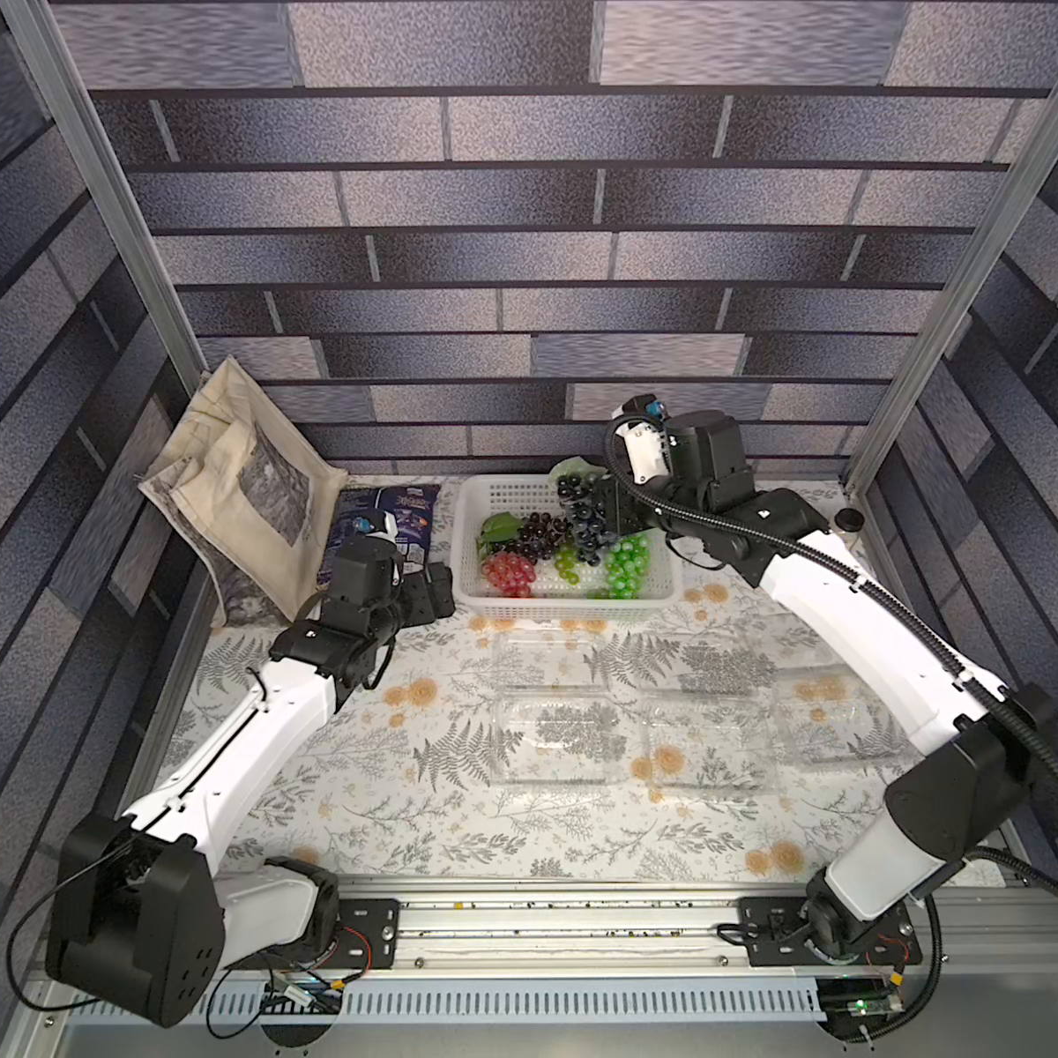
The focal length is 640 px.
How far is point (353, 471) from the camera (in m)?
1.261
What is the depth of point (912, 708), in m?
0.469
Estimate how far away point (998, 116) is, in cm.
80.6
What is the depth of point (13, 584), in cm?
70.1
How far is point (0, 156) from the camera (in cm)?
68.4
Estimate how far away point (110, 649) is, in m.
0.875
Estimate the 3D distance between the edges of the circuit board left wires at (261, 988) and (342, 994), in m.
0.090
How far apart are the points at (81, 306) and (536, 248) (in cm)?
60.8
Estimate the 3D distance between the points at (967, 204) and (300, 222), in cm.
93.0
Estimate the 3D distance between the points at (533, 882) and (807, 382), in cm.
91.5
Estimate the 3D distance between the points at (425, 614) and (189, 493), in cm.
36.4
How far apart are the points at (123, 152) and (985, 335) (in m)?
1.215
